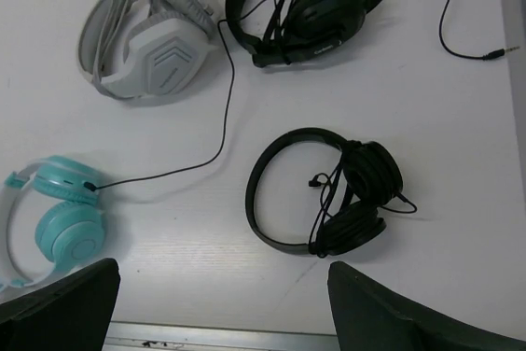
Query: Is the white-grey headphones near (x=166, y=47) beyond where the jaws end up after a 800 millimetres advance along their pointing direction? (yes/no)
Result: No
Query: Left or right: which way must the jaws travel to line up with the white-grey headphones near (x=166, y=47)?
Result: Left
